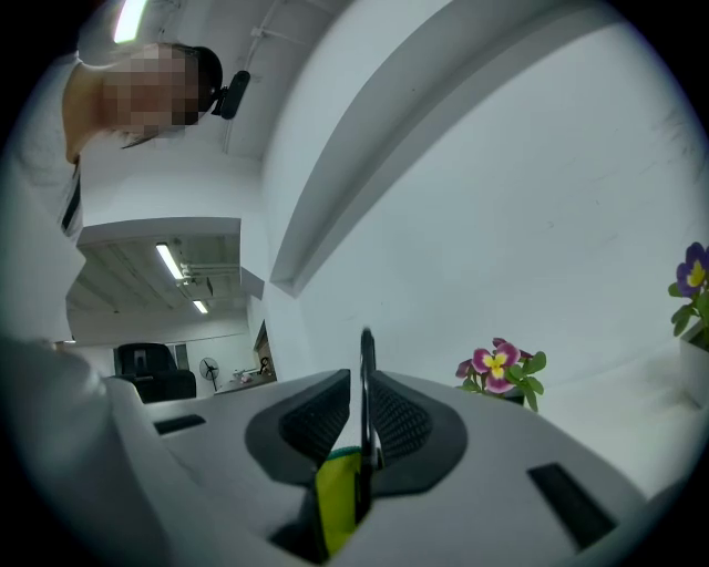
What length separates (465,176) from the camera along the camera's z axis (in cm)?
27.7

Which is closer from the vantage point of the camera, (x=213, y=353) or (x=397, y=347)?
(x=397, y=347)

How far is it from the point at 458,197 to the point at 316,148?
0.443 m

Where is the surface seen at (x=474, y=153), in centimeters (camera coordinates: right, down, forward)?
(24.6, -28.1, 25.0)

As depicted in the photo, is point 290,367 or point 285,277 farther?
point 285,277

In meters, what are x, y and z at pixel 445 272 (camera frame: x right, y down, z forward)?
(0.196, -0.032, 0.342)

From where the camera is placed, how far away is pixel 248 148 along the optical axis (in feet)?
4.605

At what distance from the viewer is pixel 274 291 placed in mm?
1078

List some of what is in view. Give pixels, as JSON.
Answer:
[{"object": "black pen", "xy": [368, 364]}]

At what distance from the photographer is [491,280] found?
10.61 inches

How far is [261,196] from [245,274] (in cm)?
82.2

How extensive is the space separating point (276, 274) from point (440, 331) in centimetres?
97.8

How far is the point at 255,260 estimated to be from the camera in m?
1.083

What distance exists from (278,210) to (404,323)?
0.817 meters

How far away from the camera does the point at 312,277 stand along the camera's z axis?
0.870 meters

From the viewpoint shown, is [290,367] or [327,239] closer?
[327,239]

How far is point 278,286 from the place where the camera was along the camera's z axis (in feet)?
3.619

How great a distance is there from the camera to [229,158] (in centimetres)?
134.6
